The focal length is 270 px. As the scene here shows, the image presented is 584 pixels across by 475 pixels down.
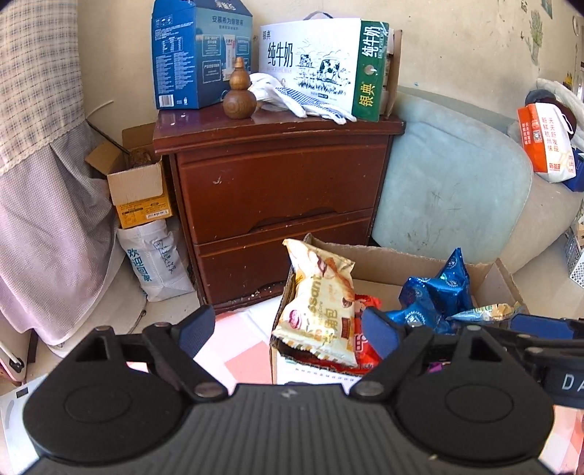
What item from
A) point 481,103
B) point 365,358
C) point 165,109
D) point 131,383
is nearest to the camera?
point 131,383

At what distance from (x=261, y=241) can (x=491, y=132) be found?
49.3 centimetres

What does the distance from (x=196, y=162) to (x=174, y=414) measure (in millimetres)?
415

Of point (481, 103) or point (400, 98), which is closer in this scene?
point (400, 98)

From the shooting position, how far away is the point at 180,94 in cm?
47.7

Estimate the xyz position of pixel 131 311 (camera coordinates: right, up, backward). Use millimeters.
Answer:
(-428, -179, -641)

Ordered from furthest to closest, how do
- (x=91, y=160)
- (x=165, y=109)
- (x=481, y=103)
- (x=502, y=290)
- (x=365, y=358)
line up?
(x=481, y=103)
(x=165, y=109)
(x=91, y=160)
(x=502, y=290)
(x=365, y=358)

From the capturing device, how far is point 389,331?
0.105 meters

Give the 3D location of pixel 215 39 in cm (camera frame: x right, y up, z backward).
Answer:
(-15.3, 43.3, -43.6)

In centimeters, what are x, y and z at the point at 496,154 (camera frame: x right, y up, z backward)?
(33.9, 14.8, -32.9)

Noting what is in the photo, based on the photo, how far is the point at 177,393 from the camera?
0.182 ft

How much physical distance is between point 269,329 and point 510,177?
1.417 ft

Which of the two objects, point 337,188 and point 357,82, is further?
point 337,188

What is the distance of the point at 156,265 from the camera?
63.1 cm

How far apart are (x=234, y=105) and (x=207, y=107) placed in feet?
0.482

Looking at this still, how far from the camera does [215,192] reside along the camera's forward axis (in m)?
0.453

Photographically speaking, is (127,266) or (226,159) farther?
(127,266)

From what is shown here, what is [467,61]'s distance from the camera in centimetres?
84.7

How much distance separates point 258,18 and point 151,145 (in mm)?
489

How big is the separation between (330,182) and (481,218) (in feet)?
1.004

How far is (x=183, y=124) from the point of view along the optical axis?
1.324 ft

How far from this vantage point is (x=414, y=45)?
755mm

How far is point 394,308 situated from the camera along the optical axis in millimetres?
343
